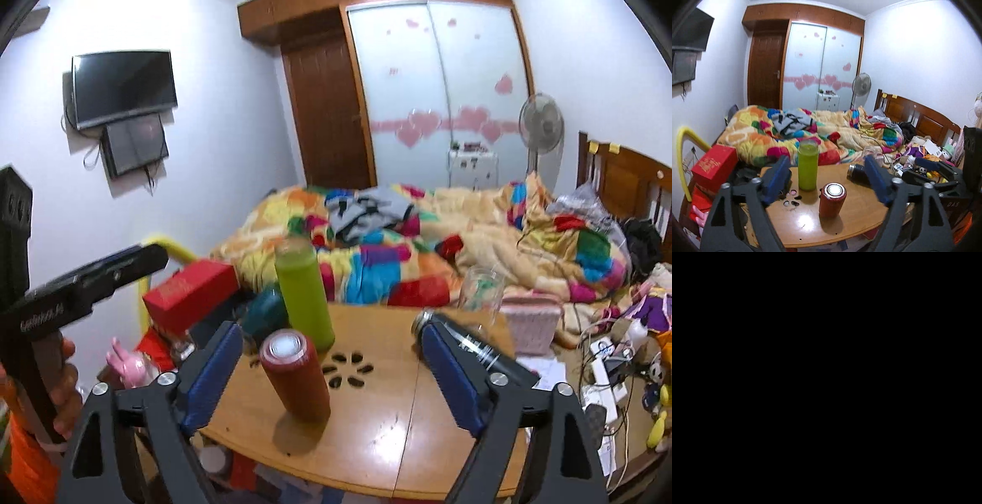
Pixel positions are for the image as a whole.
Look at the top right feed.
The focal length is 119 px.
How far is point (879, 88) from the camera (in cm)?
181.0
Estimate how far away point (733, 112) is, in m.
1.449
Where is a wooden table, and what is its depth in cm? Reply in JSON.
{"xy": [858, 219], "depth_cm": 27.3}
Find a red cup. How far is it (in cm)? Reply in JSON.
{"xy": [832, 201], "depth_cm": 22.4}
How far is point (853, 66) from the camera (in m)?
2.281
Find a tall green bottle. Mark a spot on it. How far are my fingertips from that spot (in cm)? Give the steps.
Where the fingertips would meet: pixel (827, 156), depth ≈ 13.1 cm
Tall green bottle: pixel (808, 165), depth ≈ 32.6 cm
Forward = object depth − fingertip depth = 32.6 − 13.1 = 19.5 cm
Right of the fingertips ≈ -5.5 cm
Down from the fingertips ≈ 7.9 cm
Straight-line distance = √(forward² + right² + down²) = √(19.5² + (-5.5)² + 7.9²) = 21.7 cm
